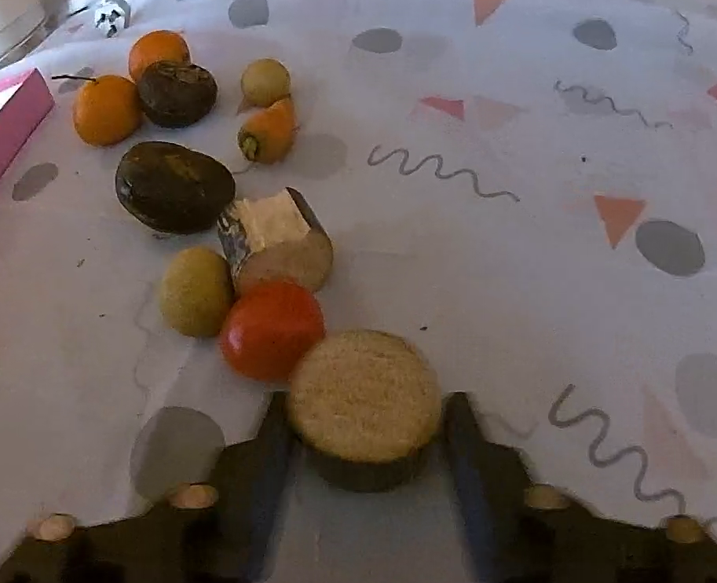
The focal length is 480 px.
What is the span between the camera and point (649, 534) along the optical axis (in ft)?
0.215

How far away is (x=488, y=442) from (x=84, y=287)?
15.8 cm

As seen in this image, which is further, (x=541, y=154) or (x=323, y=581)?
(x=541, y=154)

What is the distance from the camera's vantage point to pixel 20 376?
0.146 metres

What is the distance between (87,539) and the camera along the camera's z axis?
67 millimetres

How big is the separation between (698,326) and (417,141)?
139mm

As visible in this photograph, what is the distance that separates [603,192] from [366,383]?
135mm

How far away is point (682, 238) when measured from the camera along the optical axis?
15.9 cm

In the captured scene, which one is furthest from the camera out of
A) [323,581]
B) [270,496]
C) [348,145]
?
[348,145]

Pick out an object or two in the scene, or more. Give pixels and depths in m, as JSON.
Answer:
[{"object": "red tomato", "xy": [271, 329], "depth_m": 0.131}, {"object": "small carrot", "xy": [269, 130], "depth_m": 0.195}, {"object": "cut chunk", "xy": [279, 239], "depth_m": 0.139}, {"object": "yellow fruit", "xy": [195, 291], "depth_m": 0.143}]

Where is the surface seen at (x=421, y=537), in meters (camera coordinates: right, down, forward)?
(0.016, 0.062, 0.111)

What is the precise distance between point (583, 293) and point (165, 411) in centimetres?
13.9

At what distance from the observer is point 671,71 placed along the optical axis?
0.229 meters

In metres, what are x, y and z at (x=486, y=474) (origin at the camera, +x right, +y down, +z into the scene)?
(0.024, 0.035, 0.085)

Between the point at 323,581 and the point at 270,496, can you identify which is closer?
the point at 270,496

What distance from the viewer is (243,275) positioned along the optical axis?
140 mm

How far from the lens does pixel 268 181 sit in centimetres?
19.7

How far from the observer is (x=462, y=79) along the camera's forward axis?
234 millimetres
